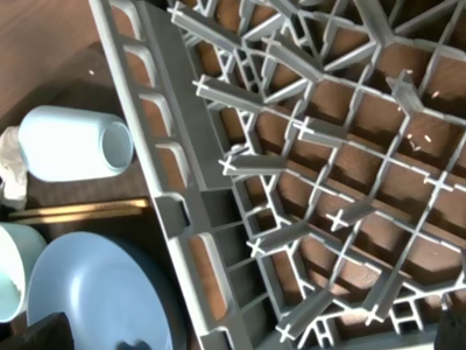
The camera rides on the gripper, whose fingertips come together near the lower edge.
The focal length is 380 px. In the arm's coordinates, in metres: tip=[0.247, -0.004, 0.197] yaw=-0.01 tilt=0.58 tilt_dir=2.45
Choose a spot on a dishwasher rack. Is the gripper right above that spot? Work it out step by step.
Dishwasher rack: pixel (389, 173)
Spot straight below the gripper: (386, 234)
Gap right in the picture ≈ 0.002 m
Gap up in the picture ≈ 0.045 m
Picture right, in the arm's axes = (cos(yaw), sin(yaw)) = (cos(-0.01), sin(-0.01)) = (1.000, -0.010)
Picture up, in the arm's axes = (-sin(yaw), cos(yaw)) = (0.010, 1.000)
Move = gap right · picture right + gap up · picture up = 0.002 · (1.000, -0.010) + 0.045 · (0.010, 1.000) = (0.002, 0.045) m
Goal = tip + move = (0.247, -0.004) + (0.002, 0.045) = (0.249, 0.041) m
Distance to move = √(0.002² + 0.045²) = 0.045 m
Lined up (within 0.02 m)? 0.045 ≥ 0.02, so no
